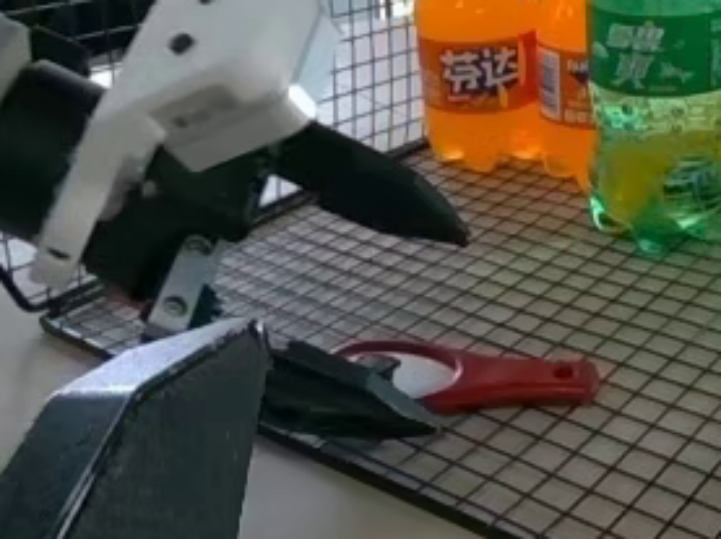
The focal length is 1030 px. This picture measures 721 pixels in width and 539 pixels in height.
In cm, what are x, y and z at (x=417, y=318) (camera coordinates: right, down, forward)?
(2.1, 1.8, 37.3)

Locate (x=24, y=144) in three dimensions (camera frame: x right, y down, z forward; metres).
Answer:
(-0.084, -0.032, 0.278)

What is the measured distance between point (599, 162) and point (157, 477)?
1.163ft

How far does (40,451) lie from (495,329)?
0.973 feet

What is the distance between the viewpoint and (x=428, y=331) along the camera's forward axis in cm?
36.5

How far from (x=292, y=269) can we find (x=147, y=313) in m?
0.131

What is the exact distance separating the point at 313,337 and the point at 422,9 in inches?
7.52

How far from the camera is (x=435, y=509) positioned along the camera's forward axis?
28.1 centimetres

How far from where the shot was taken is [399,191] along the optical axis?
34.6 centimetres

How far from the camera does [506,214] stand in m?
0.450

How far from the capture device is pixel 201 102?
9.85 inches

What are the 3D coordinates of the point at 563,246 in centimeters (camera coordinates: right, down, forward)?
(8.4, -1.0, 41.9)

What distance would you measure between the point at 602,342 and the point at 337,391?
103mm

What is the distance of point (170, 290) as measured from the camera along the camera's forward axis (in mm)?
283

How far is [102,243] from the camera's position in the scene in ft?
0.917

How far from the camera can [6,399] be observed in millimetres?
347

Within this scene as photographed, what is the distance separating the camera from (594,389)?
0.319 metres

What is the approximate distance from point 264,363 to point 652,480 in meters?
0.204
